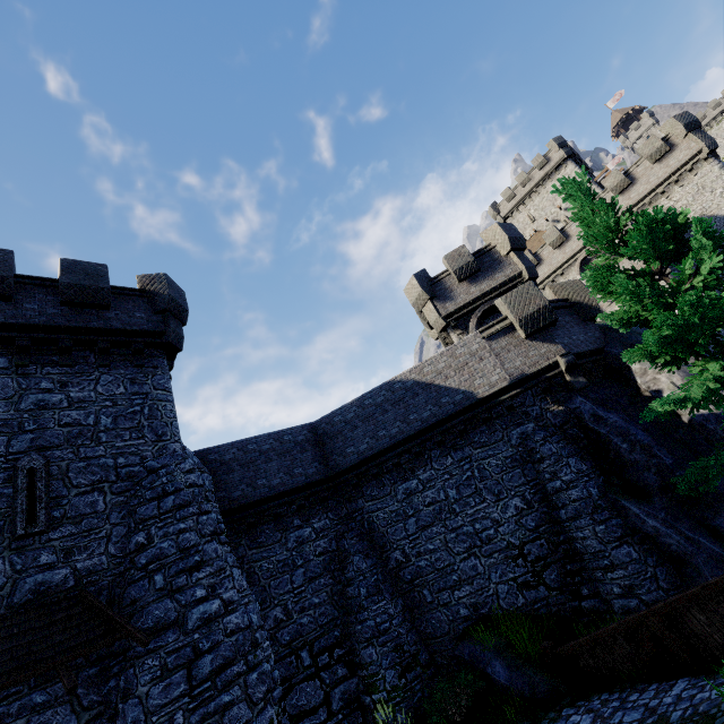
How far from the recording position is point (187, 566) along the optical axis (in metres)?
9.69

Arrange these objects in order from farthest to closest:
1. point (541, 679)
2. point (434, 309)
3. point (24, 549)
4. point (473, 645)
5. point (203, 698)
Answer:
1. point (434, 309)
2. point (473, 645)
3. point (541, 679)
4. point (24, 549)
5. point (203, 698)

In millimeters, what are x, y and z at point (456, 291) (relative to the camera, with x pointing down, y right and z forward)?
(-3964, 5296, 20297)

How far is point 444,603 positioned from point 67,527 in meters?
12.0

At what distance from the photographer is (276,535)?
13883mm

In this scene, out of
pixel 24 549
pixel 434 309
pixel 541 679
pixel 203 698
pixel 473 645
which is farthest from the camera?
pixel 434 309

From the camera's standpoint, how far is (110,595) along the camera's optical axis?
902 cm

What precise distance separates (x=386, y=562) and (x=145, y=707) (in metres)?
8.46

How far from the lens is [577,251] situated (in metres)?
33.0

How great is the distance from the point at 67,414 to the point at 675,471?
17971 millimetres

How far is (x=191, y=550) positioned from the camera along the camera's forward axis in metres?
10.0

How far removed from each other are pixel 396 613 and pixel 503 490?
576 centimetres

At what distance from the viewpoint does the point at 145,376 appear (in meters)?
12.8

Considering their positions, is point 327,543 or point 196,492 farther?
point 327,543

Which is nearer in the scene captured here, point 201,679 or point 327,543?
point 201,679

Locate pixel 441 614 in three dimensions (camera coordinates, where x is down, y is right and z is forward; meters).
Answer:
(9.01, 2.84, 12.90)

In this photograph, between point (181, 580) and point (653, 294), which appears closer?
point (653, 294)

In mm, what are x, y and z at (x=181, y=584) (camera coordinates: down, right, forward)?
(5747, -4665, 9359)

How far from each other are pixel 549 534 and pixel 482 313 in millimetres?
11327

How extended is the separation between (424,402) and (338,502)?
5.62m

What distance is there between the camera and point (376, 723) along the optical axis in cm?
1124

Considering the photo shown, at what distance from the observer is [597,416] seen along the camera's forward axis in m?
12.3

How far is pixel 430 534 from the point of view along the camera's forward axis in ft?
45.3
